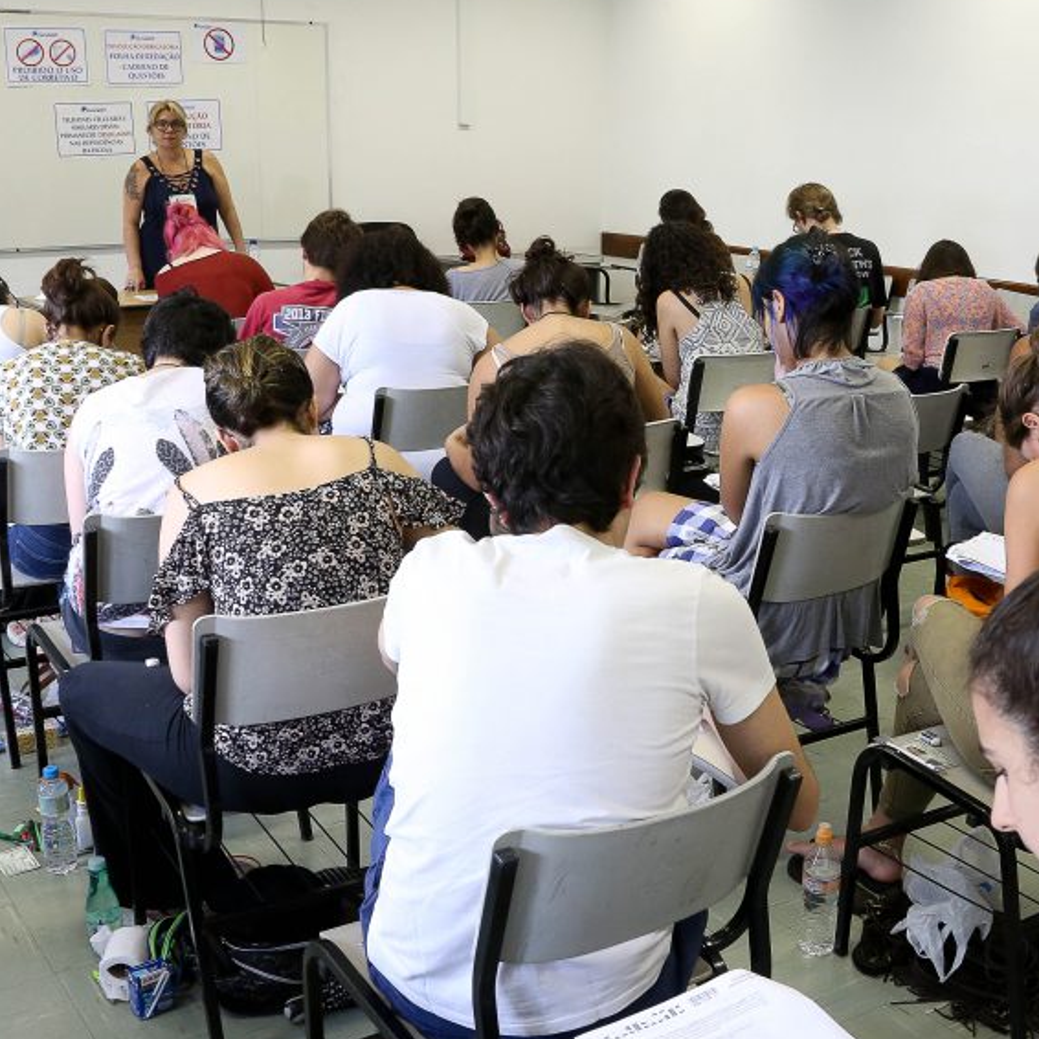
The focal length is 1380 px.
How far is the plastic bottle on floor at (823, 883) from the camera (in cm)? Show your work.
Edges: (824, 824), (814, 958)
True span ≈ 28.3 cm
Apparent span = √((824 - 814)² + (958 - 824)²) = 134 px
Depth = focal length · true span / apparent span = 1380 · 28.3 / 134 = 291.4 cm
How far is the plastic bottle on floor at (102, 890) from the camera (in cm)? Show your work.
Edges: (96, 855), (96, 933)
True span ≈ 15.4 cm
Apparent span = 933 - 855 = 78 px
Depth = focal length · true span / apparent span = 1380 · 15.4 / 78 = 272.5 cm
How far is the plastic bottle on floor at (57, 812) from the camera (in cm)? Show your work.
Edges: (51, 764), (61, 873)
True span ≈ 23.9 cm
Apparent span = √((61 - 51)² + (873 - 764)²) = 109 px
Depth = focal length · true span / apparent span = 1380 · 23.9 / 109 = 302.6 cm
